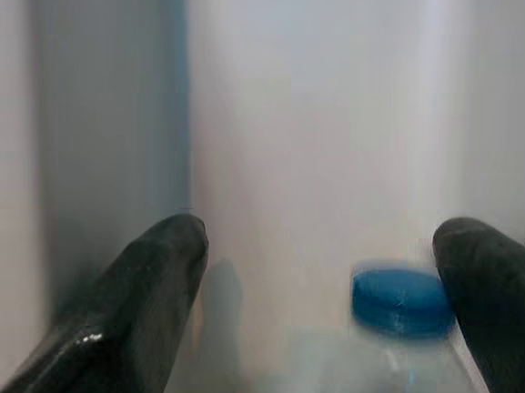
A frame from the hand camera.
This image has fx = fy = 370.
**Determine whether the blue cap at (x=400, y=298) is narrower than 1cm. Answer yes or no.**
no

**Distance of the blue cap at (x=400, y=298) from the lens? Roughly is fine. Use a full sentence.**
Along the camera's viewing axis, the blue cap at (x=400, y=298) is 9cm out.

